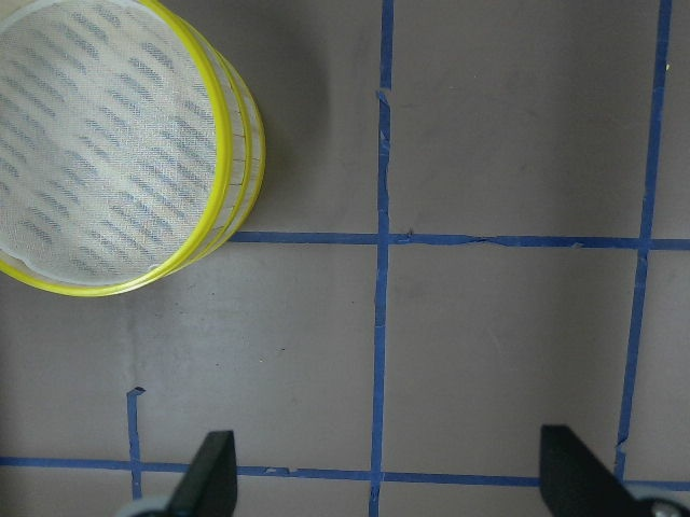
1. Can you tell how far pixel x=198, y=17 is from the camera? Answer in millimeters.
443
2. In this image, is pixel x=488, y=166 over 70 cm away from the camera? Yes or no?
No.
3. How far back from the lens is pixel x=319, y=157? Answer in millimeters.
457
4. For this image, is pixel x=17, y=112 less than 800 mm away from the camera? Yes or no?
Yes.
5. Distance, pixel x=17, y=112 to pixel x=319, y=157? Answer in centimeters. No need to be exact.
24
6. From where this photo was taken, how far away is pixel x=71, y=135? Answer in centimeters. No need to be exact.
38
